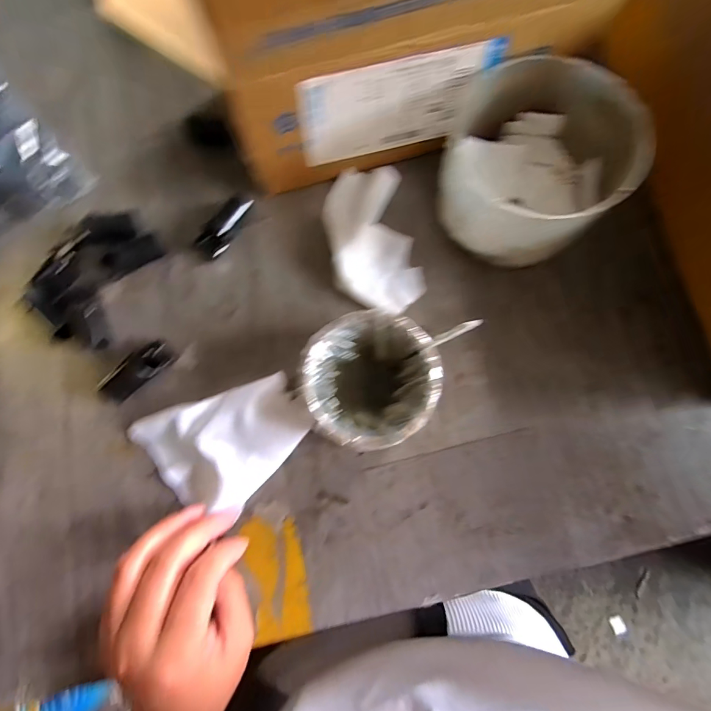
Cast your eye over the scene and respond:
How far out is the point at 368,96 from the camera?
26.0cm

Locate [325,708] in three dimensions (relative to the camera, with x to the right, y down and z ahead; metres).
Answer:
(-0.022, 0.265, 0.300)

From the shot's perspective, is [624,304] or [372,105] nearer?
[372,105]

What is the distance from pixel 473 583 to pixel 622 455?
0.14 m

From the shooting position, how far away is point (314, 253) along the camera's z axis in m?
0.32

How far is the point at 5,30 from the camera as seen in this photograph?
359 mm

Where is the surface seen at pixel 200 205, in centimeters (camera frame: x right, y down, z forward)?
(-13.0, -12.6, 33.4)

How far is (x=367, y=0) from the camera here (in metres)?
0.20

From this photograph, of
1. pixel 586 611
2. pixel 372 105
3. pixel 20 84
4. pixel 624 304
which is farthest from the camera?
pixel 586 611

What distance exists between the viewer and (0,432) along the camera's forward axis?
29.7 cm

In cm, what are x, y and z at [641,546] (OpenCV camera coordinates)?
(19.2, 12.8, 26.8)

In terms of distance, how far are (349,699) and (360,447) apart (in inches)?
8.28

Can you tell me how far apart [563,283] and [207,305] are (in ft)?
0.91

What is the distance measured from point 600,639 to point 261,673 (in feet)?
2.99

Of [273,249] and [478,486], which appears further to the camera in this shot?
[273,249]

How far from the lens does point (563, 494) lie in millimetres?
277

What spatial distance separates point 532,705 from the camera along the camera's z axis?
0.27 metres

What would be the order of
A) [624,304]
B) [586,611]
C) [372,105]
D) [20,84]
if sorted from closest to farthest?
[372,105] < [624,304] < [20,84] < [586,611]

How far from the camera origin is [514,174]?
29.9cm

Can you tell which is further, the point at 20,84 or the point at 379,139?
the point at 20,84

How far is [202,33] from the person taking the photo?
0.650 ft

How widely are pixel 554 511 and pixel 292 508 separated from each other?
0.595 feet

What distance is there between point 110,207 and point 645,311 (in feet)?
1.39
